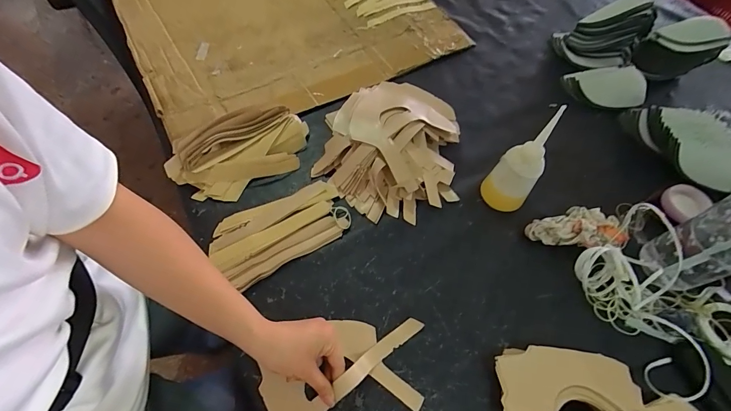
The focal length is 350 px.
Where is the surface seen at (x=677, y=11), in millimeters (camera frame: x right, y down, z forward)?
(808, -503, 902)

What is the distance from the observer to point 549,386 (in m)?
0.412

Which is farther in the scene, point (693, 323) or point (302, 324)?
point (693, 323)

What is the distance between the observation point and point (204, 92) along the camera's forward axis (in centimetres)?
62.9

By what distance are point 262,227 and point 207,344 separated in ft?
1.570

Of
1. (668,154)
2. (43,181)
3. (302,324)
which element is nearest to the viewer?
(43,181)

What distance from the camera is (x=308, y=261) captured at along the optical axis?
1.618ft

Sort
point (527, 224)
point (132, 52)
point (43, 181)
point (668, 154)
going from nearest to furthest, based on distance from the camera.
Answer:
point (43, 181), point (527, 224), point (668, 154), point (132, 52)

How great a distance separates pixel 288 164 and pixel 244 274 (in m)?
0.185

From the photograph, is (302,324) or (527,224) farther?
(527,224)

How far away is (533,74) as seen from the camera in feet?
2.358

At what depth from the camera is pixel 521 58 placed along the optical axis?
2.444ft

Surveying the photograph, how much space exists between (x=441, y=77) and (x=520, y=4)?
38.0 cm

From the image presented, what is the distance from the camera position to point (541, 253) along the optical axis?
0.520 meters

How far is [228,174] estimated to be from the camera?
1.760ft

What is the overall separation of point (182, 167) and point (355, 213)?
0.881ft

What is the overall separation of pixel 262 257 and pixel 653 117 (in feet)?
2.277

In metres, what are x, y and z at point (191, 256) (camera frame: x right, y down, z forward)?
(-0.180, 0.052, 0.361)

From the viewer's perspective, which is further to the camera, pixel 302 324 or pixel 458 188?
pixel 458 188

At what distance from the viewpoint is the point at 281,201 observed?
526 millimetres

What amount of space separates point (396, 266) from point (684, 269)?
387 millimetres

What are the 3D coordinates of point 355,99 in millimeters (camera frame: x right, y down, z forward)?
(-18, -179, 591)

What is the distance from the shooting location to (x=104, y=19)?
0.799 metres
